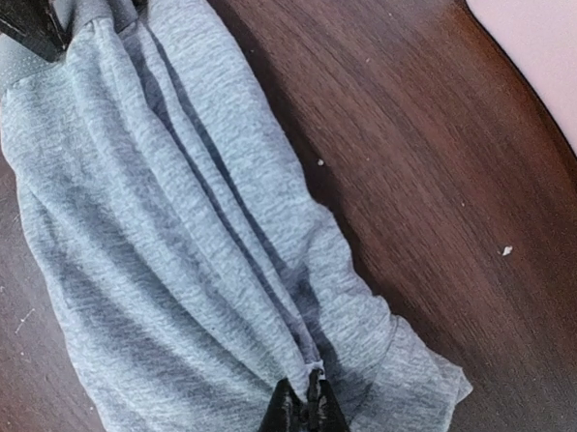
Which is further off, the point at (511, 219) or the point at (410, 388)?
the point at (511, 219)

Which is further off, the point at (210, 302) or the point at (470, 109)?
the point at (470, 109)

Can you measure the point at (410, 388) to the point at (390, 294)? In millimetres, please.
32 mm

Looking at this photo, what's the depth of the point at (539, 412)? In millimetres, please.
99 mm

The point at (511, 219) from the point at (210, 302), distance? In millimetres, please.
113 mm

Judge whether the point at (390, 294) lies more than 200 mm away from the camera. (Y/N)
N

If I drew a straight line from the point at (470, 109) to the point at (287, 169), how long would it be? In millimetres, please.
80 mm

